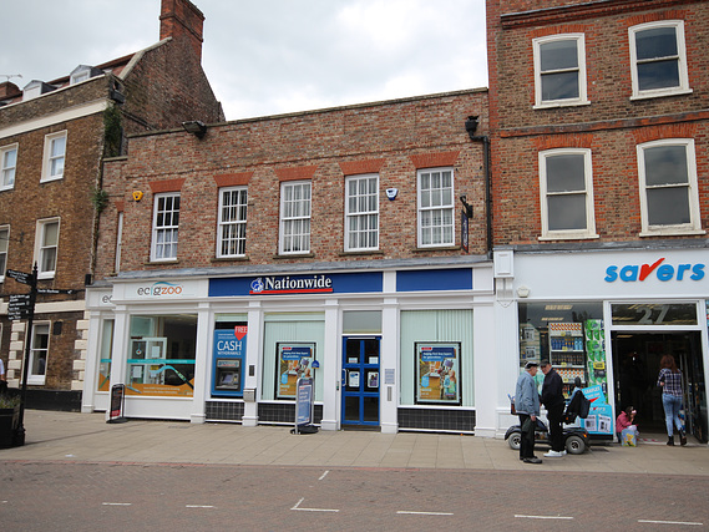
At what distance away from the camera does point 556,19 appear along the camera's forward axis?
13.7 metres

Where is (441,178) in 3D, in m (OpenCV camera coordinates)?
(2.15, -2.15, 14.28)

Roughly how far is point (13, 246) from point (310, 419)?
13.6 metres

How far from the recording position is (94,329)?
59.1 ft

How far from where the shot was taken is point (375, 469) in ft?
31.7

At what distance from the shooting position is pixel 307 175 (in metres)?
15.3

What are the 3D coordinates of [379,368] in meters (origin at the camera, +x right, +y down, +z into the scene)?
(0.61, 2.47, 14.05)

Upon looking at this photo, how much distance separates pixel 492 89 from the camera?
45.7 feet

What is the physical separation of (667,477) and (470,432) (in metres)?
4.73

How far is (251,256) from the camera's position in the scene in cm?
1555

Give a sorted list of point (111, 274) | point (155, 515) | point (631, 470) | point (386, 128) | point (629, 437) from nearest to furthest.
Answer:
1. point (155, 515)
2. point (631, 470)
3. point (629, 437)
4. point (386, 128)
5. point (111, 274)

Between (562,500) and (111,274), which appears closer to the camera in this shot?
(562,500)

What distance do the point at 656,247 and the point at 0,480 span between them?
508 inches

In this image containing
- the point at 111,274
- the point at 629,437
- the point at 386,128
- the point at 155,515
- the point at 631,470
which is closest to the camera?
the point at 155,515

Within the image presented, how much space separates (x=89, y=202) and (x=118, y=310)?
4.59 meters

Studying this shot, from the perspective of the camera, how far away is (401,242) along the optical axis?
14210 millimetres

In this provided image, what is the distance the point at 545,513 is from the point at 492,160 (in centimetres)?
871

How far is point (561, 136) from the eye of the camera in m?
13.3

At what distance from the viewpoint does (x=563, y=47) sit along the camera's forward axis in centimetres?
1373

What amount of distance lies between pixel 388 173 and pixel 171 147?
22.0 ft

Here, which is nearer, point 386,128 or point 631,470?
point 631,470

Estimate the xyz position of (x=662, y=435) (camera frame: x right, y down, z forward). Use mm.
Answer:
(6949, 3825, 12998)

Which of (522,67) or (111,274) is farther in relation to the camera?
(111,274)
